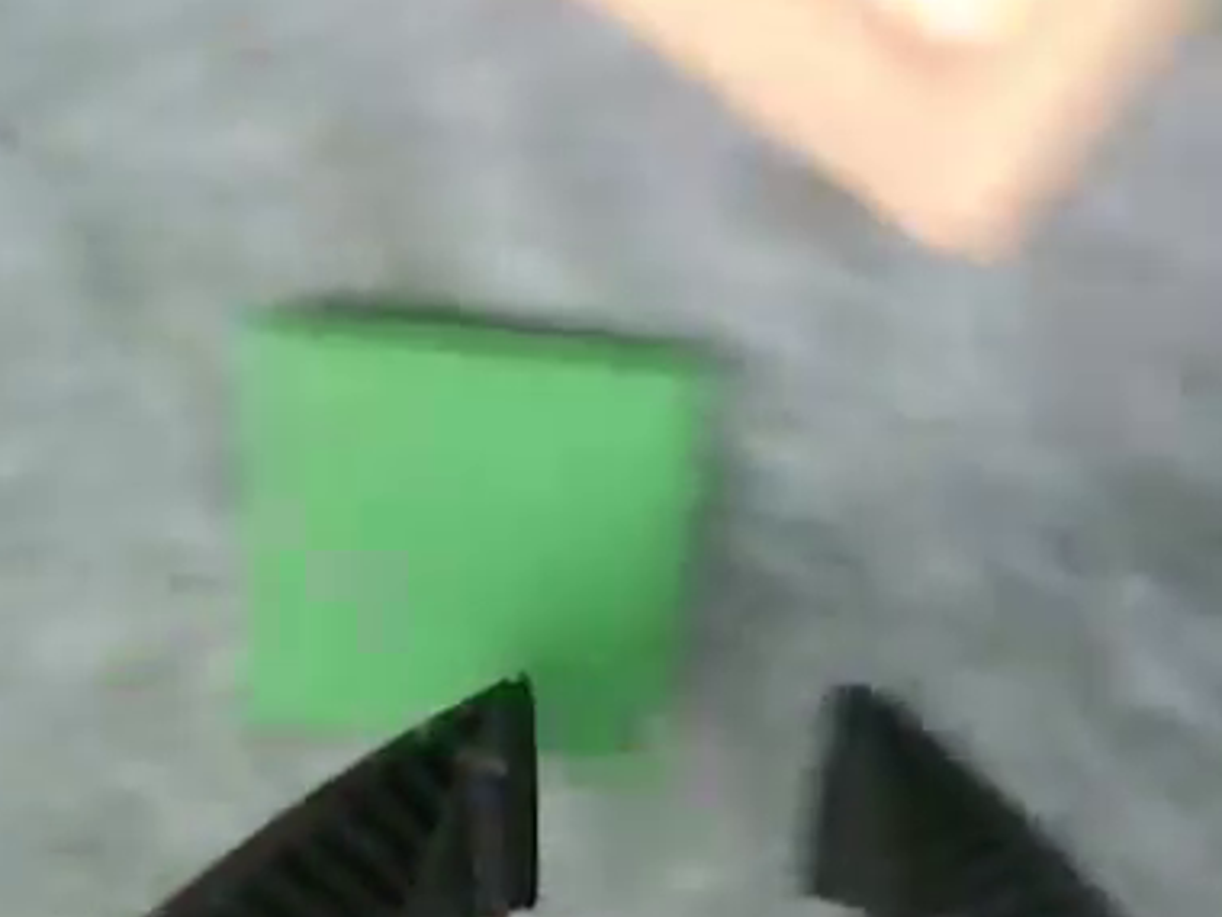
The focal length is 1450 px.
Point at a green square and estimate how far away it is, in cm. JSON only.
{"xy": [467, 490], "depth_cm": 11.4}
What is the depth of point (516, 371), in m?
0.111
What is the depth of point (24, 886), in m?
0.141
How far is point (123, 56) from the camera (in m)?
0.110
